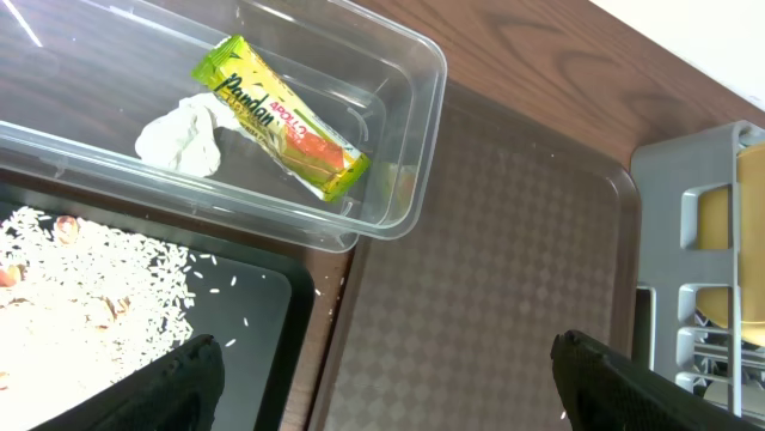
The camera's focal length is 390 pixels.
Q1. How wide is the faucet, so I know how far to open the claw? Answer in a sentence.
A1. No faucet in view, so I can't say.

Q2. Give the pixel coordinates of a black tray.
A2. (269, 329)

Q3. Tell me how wide the snack wrapper is. Answer in a sentence.
A3. That'd be about 4.5 centimeters.

